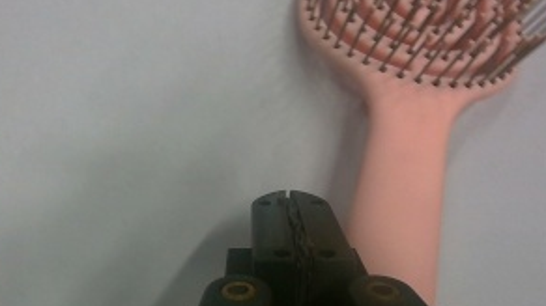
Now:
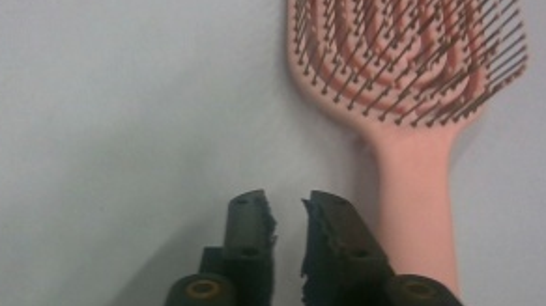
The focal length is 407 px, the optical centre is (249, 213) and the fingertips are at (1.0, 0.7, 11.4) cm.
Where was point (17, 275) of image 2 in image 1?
[31, 298]
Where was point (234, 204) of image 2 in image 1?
[257, 205]
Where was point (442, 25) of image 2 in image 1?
out of view
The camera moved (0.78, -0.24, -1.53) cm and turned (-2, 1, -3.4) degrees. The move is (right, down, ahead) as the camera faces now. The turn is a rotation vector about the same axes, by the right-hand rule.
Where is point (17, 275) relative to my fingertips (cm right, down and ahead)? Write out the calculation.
Match in image 1: (31, 298)
Lens distortion: small
Corrected for the turn = (31, 298) rotated by (2, -1, 3.4) degrees = (19, 271)
Parallax in y = 271 − 275 = -4 px, too small to triangulate
Estimated depth ≈ 12.9 cm
Right of the camera = (x − centre x) × depth ÷ focal length = (17 − 249) × 12.9 ÷ 407 = -7.4 cm
Down from the camera = (y − centre y) × depth ÷ focal length = (275 − 213) × 12.9 ÷ 407 = 2.0 cm
Offset = (right, down, depth) − fingertips = (-7.4, 2.0, 12.9) − (1.0, 0.7, 11.4) = (-8.4, 1.3, 1.5) cm
Would the fingertips close on that exact spot? no
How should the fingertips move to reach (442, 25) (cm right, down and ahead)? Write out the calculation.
Match in image 1: out of view, so can't triangulate
Estimated depth ≈ 14.2 cm
Right of the camera = (x − centre x) × depth ÷ focal length = (442 − 249) × 14.2 ÷ 407 = 6.7 cm
Down from the camera = (y − centre y) × depth ÷ focal length = (25 − 213) × 14.2 ÷ 407 = -6.6 cm
Offset = (right, down, depth) − fingertips = (6.7, -6.6, 14.2) − (1.0, 0.7, 11.4) = (5.7, -7.3, 2.8) cm
Would the fingertips close on that exact spot? no
